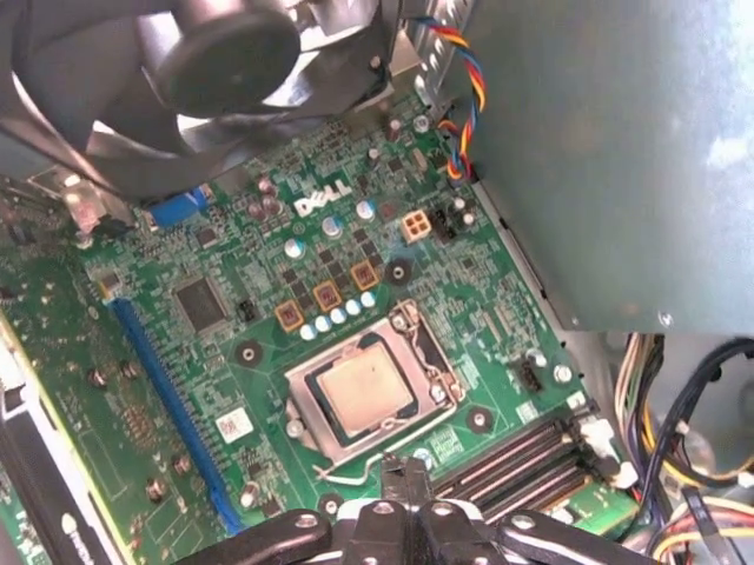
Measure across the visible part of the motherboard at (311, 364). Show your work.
Real span ≈ 18.9 cm
Edge pixels: (63, 428), (539, 306)
Apparent span = √((539 − 63)² + (428 − 306)²) = 491 px
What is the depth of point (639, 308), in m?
0.162
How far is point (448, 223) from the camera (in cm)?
21.1
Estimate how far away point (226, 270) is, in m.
0.208
